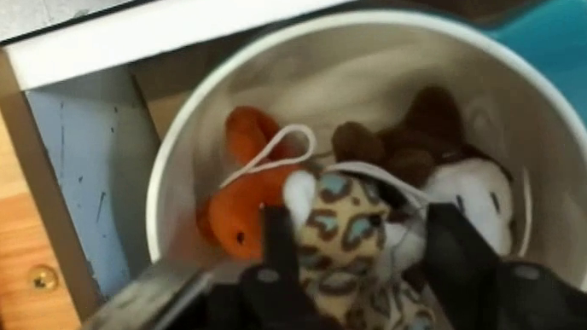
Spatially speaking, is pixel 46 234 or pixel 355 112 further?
pixel 355 112

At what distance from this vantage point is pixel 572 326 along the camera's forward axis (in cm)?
10.1

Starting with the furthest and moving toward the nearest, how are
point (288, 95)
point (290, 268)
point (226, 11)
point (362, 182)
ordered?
point (288, 95)
point (362, 182)
point (226, 11)
point (290, 268)

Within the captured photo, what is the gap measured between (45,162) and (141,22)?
0.046 meters

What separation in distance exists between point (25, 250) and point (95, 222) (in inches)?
1.01

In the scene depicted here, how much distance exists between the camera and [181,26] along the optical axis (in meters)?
0.151

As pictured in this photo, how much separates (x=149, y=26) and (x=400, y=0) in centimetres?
9.4

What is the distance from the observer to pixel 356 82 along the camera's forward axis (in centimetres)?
20.7

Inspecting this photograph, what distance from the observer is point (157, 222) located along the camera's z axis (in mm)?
182

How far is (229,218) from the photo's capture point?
19.4 centimetres

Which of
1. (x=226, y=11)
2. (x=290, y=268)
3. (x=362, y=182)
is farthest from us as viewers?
(x=362, y=182)

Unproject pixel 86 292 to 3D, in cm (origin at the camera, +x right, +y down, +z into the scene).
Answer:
(-5.7, 3.5, 16.8)

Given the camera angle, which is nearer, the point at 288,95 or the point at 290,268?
the point at 290,268

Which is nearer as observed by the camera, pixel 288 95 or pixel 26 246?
pixel 26 246

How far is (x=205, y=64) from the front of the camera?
0.224 m

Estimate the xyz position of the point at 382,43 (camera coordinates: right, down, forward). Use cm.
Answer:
(2.6, -3.6, 18.9)

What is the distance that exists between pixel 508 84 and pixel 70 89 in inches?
4.88

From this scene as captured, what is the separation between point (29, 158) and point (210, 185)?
7.0 cm

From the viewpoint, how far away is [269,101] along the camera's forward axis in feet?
0.704

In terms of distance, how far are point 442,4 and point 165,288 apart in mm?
142

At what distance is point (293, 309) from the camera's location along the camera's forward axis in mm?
110

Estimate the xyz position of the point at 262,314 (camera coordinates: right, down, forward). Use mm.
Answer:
(-5, 26, 108)

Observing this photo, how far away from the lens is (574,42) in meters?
0.160
